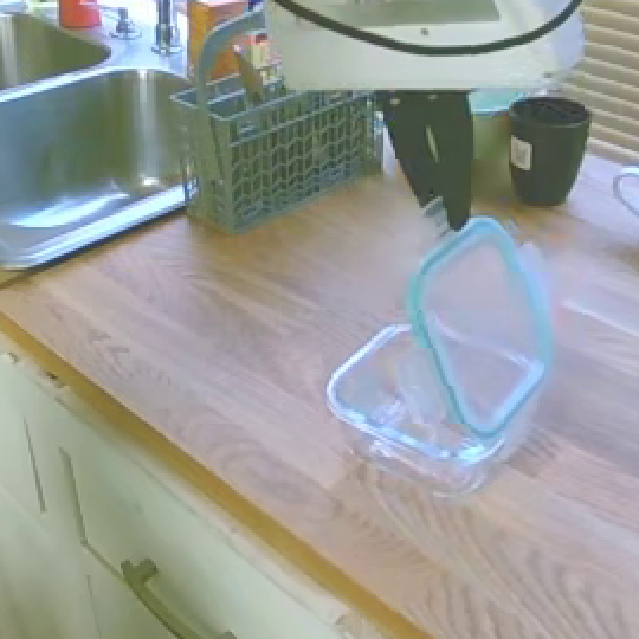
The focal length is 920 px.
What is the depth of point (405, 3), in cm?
51.2
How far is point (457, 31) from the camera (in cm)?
49.9
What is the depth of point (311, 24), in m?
0.56
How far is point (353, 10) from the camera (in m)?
0.54
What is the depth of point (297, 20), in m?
0.56
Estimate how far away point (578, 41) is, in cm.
48.4
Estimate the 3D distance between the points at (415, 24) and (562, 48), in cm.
8.7
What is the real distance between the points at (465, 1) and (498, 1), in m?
0.02
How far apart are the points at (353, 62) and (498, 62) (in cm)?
9.8
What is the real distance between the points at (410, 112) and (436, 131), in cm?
2.0
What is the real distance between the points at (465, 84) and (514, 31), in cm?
6.6
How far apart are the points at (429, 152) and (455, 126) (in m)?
0.03
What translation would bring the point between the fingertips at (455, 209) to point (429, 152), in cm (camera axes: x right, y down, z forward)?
-1.9, -3.4, -2.7
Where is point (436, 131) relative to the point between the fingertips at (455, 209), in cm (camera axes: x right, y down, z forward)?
-1.5, -4.6, -3.9
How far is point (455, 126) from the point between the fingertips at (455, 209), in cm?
6.5
